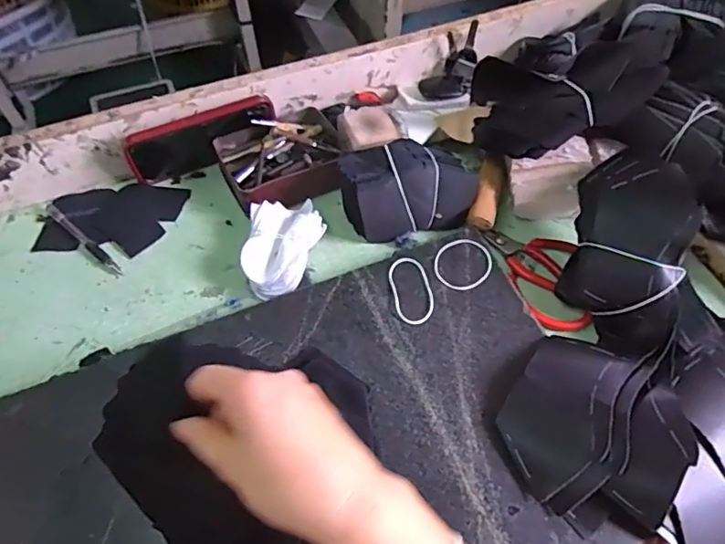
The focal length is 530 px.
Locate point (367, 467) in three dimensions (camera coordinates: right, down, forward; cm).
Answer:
(0.3, 10.0, 27.0)

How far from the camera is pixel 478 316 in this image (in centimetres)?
48.0

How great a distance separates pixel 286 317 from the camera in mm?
479

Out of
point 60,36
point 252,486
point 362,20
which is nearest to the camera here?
point 252,486

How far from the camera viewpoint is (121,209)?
1.911 ft

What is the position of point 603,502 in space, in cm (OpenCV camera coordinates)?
(17.8, 17.0, 38.9)

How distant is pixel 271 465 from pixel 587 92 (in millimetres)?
437

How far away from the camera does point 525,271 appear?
0.536 meters

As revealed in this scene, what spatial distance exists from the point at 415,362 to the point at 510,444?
100 mm

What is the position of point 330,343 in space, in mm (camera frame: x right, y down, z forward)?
(-28, 63, 465)

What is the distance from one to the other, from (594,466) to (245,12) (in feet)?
5.855

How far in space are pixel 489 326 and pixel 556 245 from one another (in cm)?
13.2

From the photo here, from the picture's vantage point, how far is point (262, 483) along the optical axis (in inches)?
10.34

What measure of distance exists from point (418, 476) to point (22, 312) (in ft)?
1.336

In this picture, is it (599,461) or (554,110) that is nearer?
(599,461)

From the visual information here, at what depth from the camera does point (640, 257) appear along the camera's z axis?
1.501ft

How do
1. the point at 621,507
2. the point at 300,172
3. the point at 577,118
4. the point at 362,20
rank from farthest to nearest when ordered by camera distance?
the point at 362,20 > the point at 300,172 > the point at 577,118 > the point at 621,507

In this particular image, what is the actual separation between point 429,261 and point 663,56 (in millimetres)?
282

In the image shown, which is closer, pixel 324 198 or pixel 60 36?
pixel 324 198

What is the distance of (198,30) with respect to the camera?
2.009m

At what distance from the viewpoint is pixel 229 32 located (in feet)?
6.897

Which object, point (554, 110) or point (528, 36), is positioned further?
point (528, 36)

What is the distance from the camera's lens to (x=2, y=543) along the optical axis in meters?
0.381
